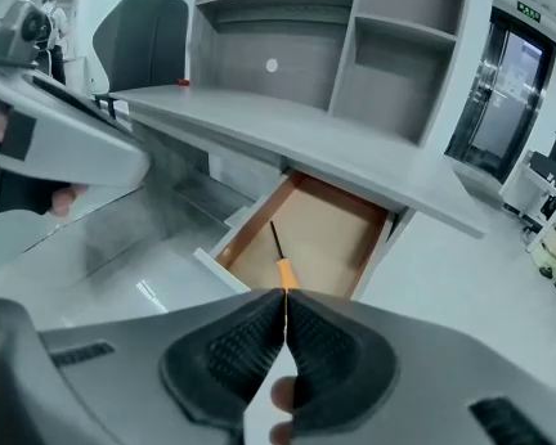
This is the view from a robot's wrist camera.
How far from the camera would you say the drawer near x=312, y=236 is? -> 12.9 inches
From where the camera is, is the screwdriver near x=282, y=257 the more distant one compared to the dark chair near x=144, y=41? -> no
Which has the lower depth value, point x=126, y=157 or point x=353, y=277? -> point x=126, y=157
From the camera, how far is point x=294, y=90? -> 23.1 inches
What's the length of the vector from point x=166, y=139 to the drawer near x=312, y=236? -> 28.4 inches
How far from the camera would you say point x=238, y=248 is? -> 12.1 inches
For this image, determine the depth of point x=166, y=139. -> 27.2 inches
